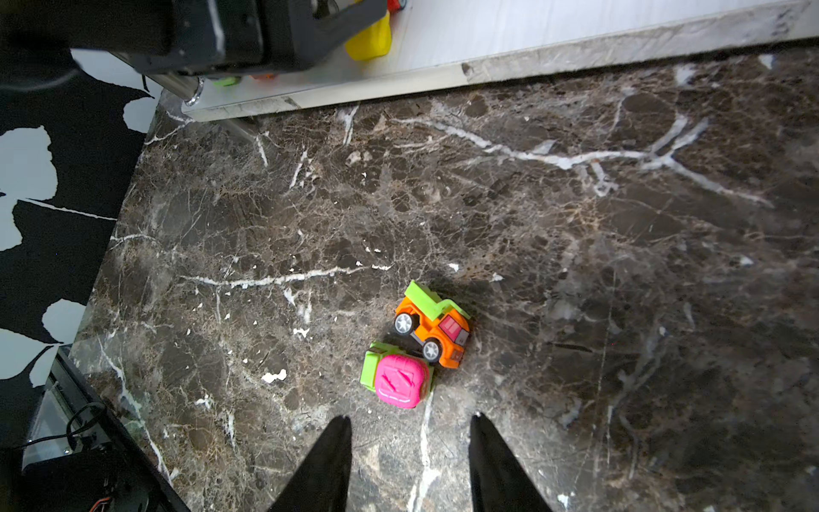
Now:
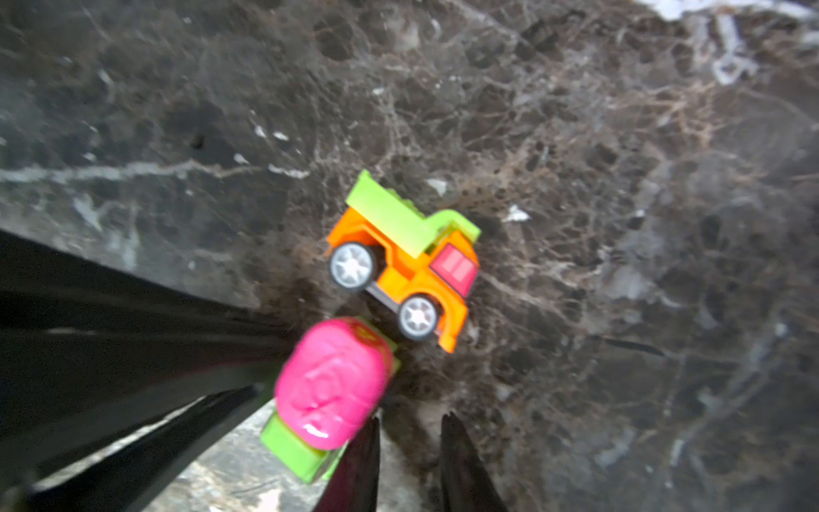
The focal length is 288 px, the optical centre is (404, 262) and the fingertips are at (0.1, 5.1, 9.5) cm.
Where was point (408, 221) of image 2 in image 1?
[429, 304]
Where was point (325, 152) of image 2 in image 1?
[398, 255]
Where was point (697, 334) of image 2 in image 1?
[610, 337]
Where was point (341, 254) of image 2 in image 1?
[399, 318]
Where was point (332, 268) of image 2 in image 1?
[395, 323]
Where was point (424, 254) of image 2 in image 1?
[436, 319]
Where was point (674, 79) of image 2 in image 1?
[573, 197]
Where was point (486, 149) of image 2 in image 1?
[477, 245]
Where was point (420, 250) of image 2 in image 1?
[434, 317]
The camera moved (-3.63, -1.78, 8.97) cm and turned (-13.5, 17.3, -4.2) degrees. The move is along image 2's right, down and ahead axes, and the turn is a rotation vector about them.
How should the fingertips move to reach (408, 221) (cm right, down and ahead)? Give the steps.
In image 1: (429, 304)
Lens distortion: small
With the camera's turn undone = (429, 304) rotated by (13.5, -17.3, 4.2) degrees = (340, 234)
Parallax in x = 340 - 408 = -68 px
Pixels from centre = 340 - 404 = -64 px
Depth = (focal length · move right - pixels from centre · move ahead) / parallax = (288 · (-3.63) - (-64) · 8.97) / (-68) = (-1045.44 - (-574.08)) / (-68) = -471.36 / (-68) = 6.9 cm
Right of the camera = (x - centre x) · depth / focal length = (408 - 404) · 6.9 / 288 = 0.1 cm
Down from the camera = (y - centre y) · depth / focal length = (221 - 262) · 6.9 / 288 = -1.0 cm
From the fingertips = (right, down, depth) - fingertips = (0.1, -1.0, 6.9) - (0.1, 5.1, 9.5) = (0.0, -6.1, -2.6) cm
Would the fingertips close on that exact spot? no
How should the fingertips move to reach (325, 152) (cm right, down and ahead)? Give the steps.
In image 1: (398, 255)
Lens distortion: small, but non-square pixels can throw off triangulation
Depth by eye ≈ 11.1 cm
Right of the camera ≈ -3.1 cm
Down from the camera ≈ -4.0 cm
From the fingertips = (right, down, depth) - fingertips = (-3.1, -4.0, 11.1) - (0.1, 5.1, 9.5) = (-3.2, -9.1, 1.6) cm
Would the fingertips close on that exact spot? no
